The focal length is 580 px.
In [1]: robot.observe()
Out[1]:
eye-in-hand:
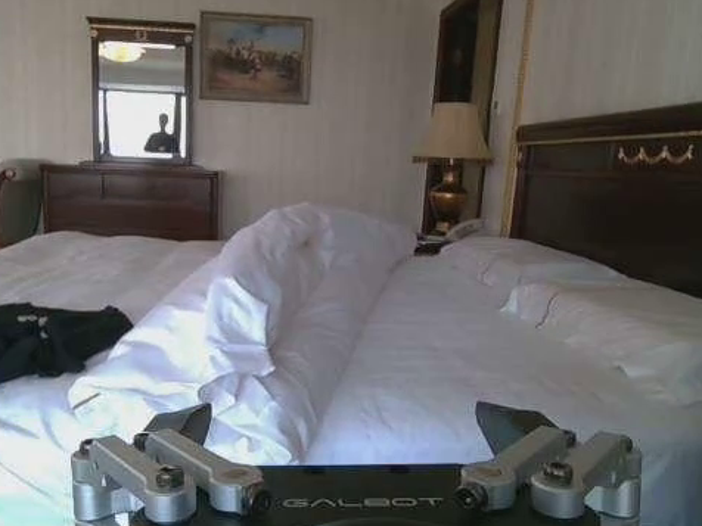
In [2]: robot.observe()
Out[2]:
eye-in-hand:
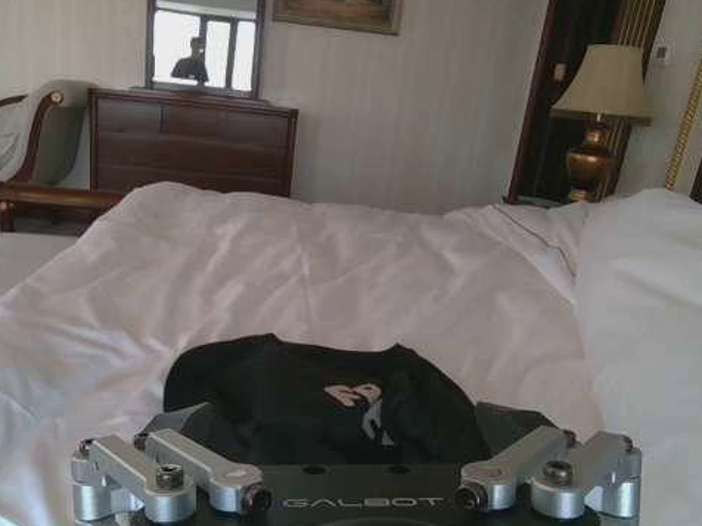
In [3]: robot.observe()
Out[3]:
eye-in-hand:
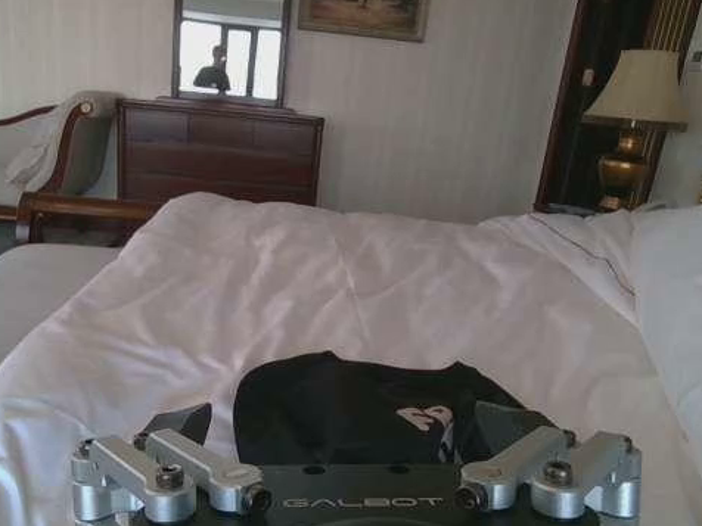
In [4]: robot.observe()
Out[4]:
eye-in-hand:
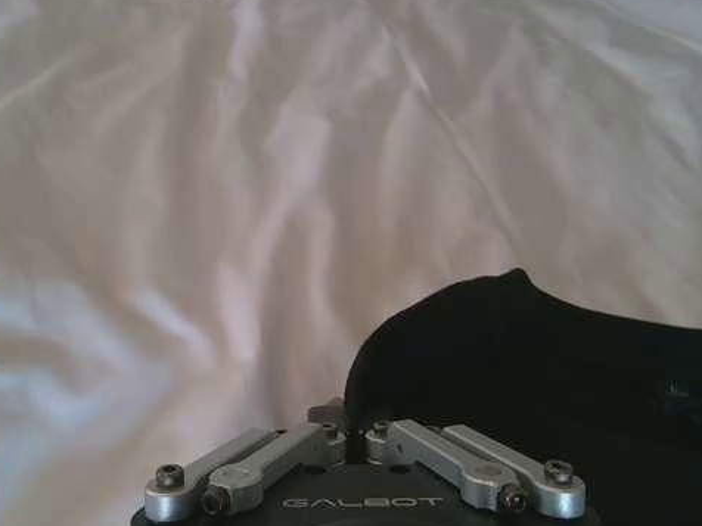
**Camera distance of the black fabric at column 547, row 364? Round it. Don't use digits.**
thirty centimetres

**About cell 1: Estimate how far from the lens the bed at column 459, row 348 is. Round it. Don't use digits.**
one hundred thirty-three centimetres

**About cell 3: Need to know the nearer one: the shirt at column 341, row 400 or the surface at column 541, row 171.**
the shirt at column 341, row 400

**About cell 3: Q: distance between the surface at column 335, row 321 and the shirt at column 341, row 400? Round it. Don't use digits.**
thirty-two centimetres

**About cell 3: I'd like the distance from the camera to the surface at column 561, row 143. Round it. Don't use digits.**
three hundred eighty-five centimetres

